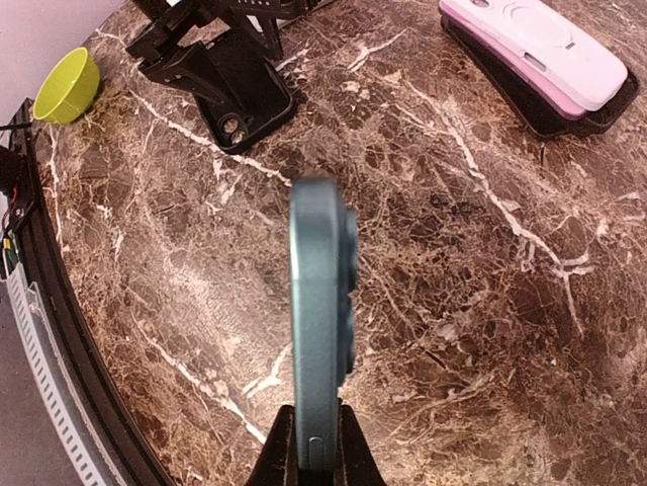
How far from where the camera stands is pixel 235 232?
10.28 inches

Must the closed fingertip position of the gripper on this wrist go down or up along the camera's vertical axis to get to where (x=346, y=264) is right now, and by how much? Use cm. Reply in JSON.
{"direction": "up", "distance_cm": 4.8}

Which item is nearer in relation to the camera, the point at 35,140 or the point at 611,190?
the point at 611,190

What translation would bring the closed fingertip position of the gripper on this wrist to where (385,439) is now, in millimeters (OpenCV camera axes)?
(46, 75, 104)

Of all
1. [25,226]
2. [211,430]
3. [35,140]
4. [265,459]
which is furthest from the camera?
[35,140]

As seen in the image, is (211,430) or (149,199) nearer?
(211,430)

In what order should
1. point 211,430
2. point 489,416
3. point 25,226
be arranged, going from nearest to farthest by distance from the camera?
point 489,416, point 211,430, point 25,226

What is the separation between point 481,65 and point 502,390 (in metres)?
0.239

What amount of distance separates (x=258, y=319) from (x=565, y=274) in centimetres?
21.6

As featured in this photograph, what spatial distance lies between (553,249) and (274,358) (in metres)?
0.206

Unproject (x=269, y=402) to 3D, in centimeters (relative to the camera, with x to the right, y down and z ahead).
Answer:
(-3.1, 11.0, 22.3)

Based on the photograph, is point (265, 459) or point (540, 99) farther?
point (540, 99)

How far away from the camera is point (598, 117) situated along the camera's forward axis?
0.565 feet

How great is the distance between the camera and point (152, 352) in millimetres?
258

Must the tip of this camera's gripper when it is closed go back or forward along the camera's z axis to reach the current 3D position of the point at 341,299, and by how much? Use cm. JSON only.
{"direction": "back", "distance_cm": 3.5}

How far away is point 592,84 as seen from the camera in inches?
6.38

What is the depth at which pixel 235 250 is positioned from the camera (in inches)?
10.15

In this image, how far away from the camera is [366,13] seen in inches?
11.08

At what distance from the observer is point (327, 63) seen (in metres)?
0.278

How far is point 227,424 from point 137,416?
0.304ft

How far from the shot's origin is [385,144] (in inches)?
9.65

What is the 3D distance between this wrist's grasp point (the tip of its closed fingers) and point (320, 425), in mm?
35

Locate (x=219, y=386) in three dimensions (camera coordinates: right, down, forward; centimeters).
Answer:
(-7.0, 10.5, 23.6)

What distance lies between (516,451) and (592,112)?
9.12 inches

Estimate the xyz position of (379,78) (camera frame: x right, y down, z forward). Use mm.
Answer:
(54, -135, 260)

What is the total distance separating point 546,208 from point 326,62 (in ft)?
0.709

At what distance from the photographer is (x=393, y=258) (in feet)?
0.737
